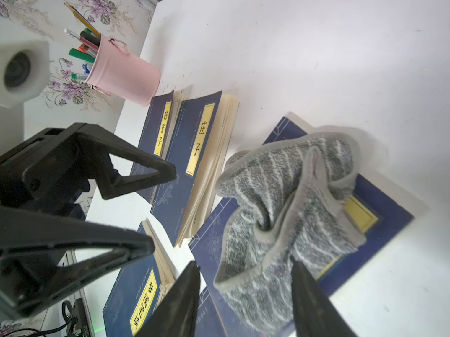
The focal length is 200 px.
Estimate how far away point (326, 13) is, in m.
0.21
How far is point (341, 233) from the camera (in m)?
0.14
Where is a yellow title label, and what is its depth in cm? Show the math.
Position in the image: (209, 109)
Opposite edges: (189, 174), (210, 104)
Span in the image = sqrt((210 - 189)**2 + (174 - 104)**2) = 73 px
Physical span ~ 9.2 cm
Distance from the camera = focal length * physical span / span in the image = 200 * 9.2 / 73 = 25.2 cm
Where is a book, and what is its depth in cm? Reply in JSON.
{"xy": [181, 204], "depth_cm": 25.6}
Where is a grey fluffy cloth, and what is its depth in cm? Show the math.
Position in the image: (290, 182)
Opposite edges: (222, 238), (359, 229)
Span in the image = sqrt((359 - 222)**2 + (238 - 229)**2) = 137 px
Physical span ~ 11.0 cm
Distance from the camera = focal length * physical span / span in the image = 200 * 11.0 / 137 = 16.1 cm
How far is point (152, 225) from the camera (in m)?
0.34
